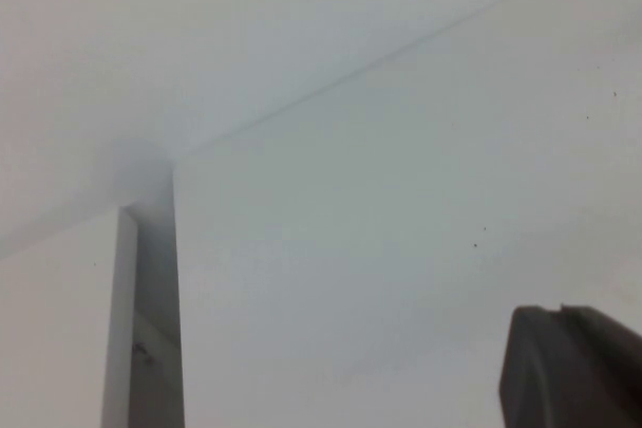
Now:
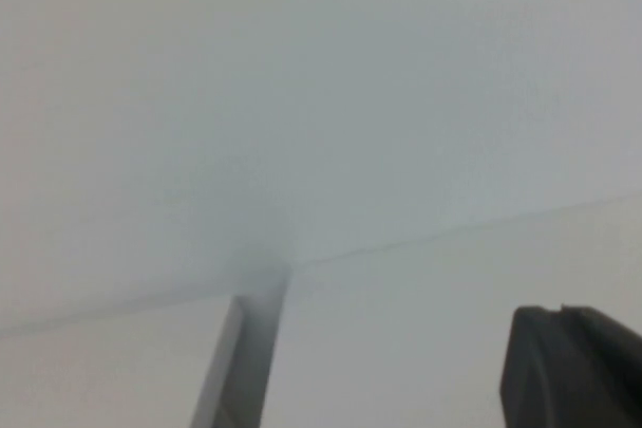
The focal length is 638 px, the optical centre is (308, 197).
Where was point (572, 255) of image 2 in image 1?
[436, 67]
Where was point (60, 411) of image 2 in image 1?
out of view
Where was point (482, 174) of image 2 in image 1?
[334, 2]
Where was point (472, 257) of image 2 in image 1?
[340, 92]
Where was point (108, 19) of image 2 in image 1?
out of view
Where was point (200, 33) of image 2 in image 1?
out of view
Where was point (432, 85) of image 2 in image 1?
out of view
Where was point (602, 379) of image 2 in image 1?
on the gripper
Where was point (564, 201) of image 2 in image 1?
[420, 14]
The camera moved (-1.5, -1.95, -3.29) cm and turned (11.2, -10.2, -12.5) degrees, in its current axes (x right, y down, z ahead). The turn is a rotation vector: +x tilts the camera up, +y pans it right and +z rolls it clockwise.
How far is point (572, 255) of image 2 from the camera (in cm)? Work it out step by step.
In image 1: (436, 67)
Lens distortion: small
Corrected for the turn = (436, 67) rotated by (-11.2, 10.2, 12.5) degrees = (569, 234)
Shift in y = 234 − 255 = -21 px
Pixels from centre = 234 − 197 = 37 px
Depth = (focal length × move down − pixels from centre × move ahead) / shift = (638 × (-1.95) − 37 × (-3.29)) / (-21) = (-1244.1 − (-121.73)) / (-21) = -1122.37 / (-21) = 53.4 cm
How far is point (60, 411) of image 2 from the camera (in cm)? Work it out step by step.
In image 1: out of view, so can't triangulate
Depth by eye ≈ 57.1 cm
